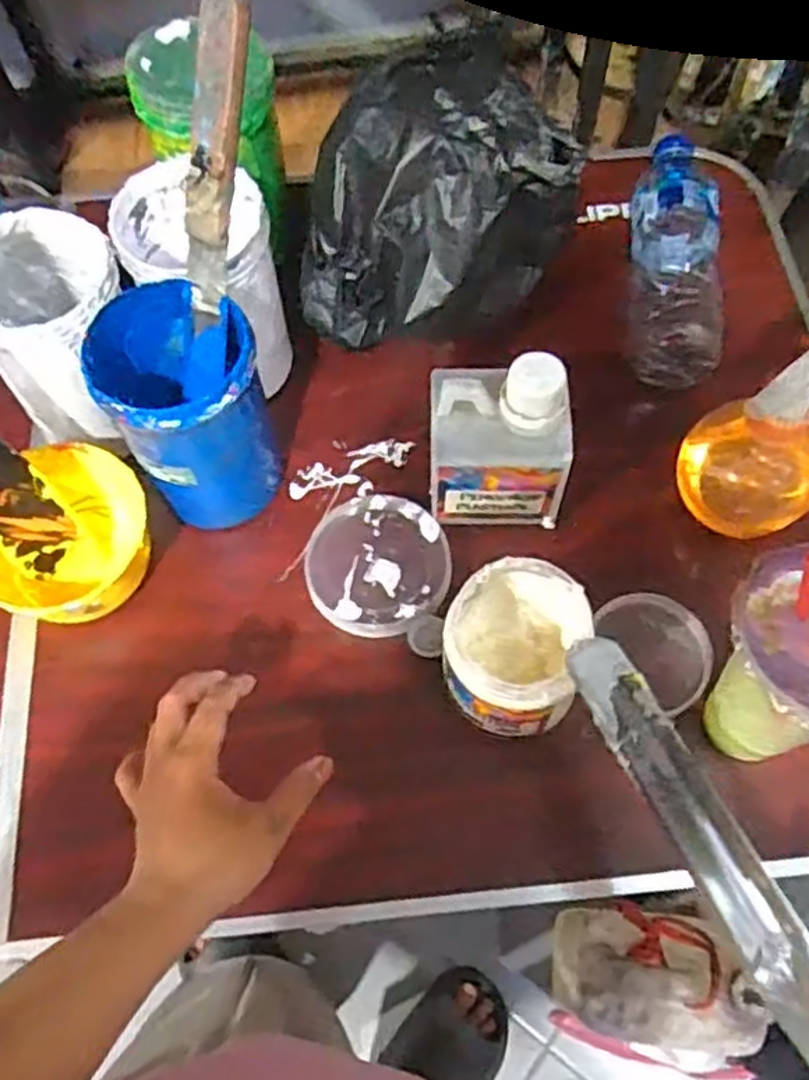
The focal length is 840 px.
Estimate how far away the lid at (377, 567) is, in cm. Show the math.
Edges: (302, 567), (452, 567)
Actual size ≈ 10.0 cm
Size in the image = 452 − 302 = 150 px
Distance = focal length × actual size ÷ size in the image = 840 × 10.0 ÷ 150 = 56.0 cm
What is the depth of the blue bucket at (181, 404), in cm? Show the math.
Edges: (124, 291), (269, 504)
Actual size ≈ 16.6 cm
Size in the image = √((269 − 124)² + (504 − 291)²) = 258 px
Distance = focal length × actual size ÷ size in the image = 840 × 16.6 ÷ 258 = 54.0 cm
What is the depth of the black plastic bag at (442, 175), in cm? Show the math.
Edges: (444, 43), (442, 336)
Actual size ≈ 19.5 cm
Size in the image = √((444 − 442)² + (336 − 43)²) = 293 px
Distance = focal length × actual size ÷ size in the image = 840 × 19.5 ÷ 293 = 55.9 cm
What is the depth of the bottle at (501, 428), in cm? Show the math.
Edges: (529, 351), (529, 525)
Actual size ≈ 11.1 cm
Size in the image = 525 − 351 = 174 px
Distance = focal length × actual size ÷ size in the image = 840 × 11.1 ÷ 174 = 53.6 cm
